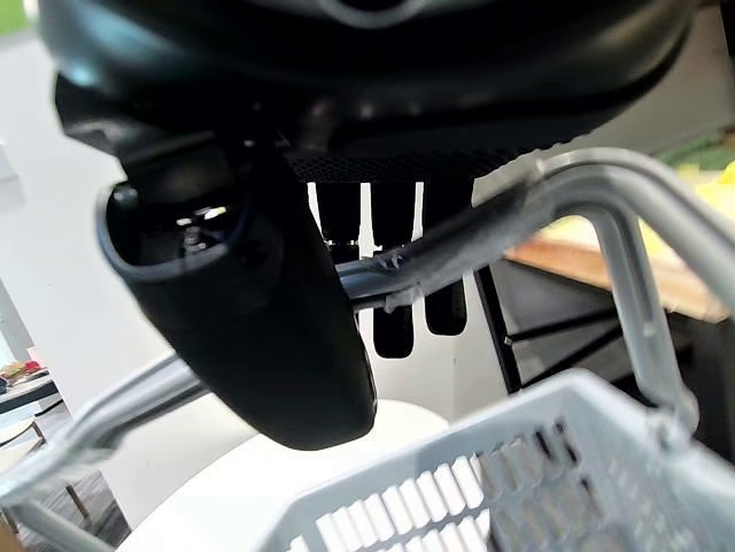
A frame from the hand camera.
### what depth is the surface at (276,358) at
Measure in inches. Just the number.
2.4

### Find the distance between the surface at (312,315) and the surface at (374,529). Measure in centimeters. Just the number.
26.9

